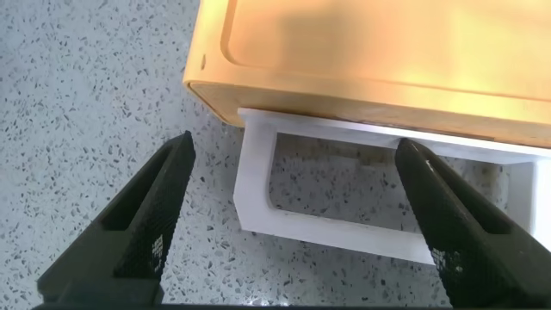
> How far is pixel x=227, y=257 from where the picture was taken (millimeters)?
roughly 172 millimeters
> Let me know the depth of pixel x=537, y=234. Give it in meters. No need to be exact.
roughly 0.12 meters
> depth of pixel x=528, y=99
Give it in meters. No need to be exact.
roughly 0.09 meters
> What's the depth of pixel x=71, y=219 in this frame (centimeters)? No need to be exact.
roughly 19 centimeters
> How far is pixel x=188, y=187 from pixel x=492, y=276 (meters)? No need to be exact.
roughly 0.16 meters
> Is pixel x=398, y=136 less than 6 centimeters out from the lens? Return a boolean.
false
